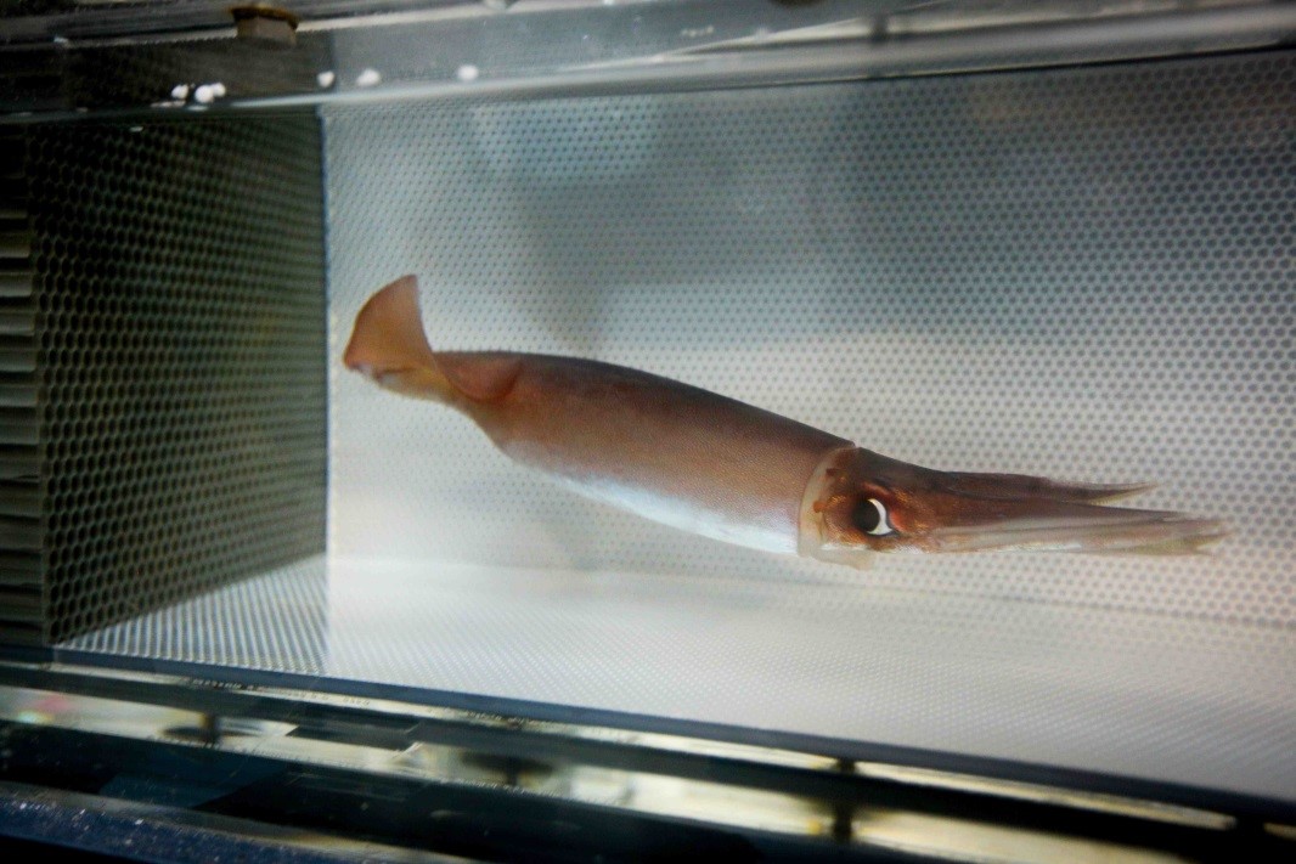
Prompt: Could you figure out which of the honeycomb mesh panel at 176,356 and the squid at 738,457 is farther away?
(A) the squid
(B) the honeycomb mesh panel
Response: B

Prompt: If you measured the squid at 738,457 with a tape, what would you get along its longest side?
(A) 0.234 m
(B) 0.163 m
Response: A

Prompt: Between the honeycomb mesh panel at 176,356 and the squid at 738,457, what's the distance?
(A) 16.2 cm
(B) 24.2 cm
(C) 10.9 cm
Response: B

